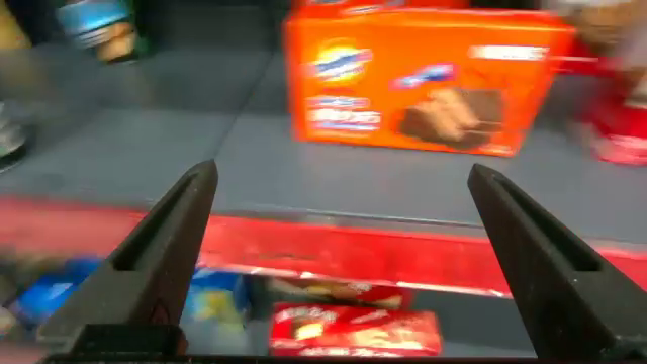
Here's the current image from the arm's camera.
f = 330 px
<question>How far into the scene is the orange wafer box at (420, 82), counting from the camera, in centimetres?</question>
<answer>about 25.2 centimetres</answer>
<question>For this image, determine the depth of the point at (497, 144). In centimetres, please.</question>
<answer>about 27.2 centimetres</answer>
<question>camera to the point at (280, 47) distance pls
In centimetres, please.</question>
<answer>about 46.3 centimetres</answer>
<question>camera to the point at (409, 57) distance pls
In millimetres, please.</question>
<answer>about 242 millimetres</answer>
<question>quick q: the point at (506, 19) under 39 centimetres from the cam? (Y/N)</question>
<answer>Y</answer>
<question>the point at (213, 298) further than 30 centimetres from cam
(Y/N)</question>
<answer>Y</answer>
